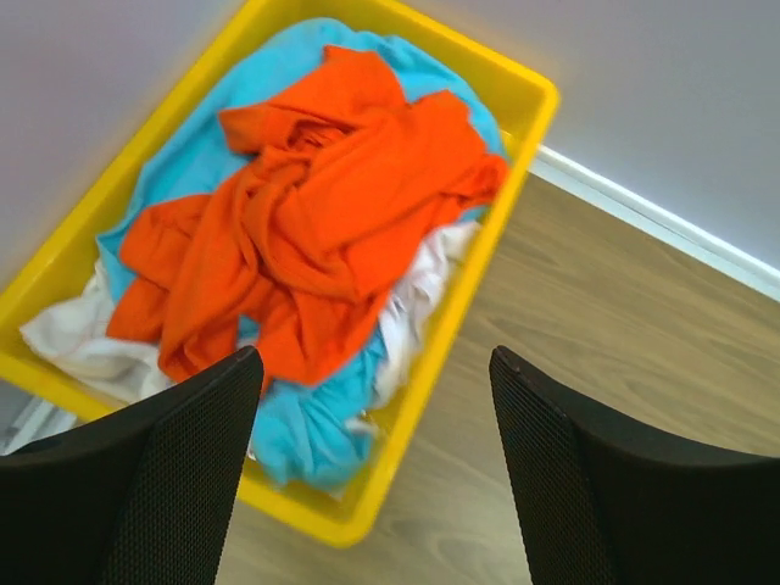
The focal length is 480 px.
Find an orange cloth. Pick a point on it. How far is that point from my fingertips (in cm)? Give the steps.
Where the fingertips would meet: at (372, 358), depth: about 14.9 cm
Orange cloth: at (301, 243), depth: about 28.0 cm
Forward = object depth - fingertip depth = 28.0 - 14.9 = 13.1 cm
Right of the fingertips: about -4.7 cm
Down from the fingertips: about -5.1 cm
Straight-line distance = sqrt(forward^2 + right^2 + down^2) = sqrt(13.1^2 + (-4.7)^2 + (-5.1)^2) = 14.8 cm
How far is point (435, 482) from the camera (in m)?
0.338
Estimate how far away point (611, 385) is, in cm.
38.1
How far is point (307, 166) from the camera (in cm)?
30.5
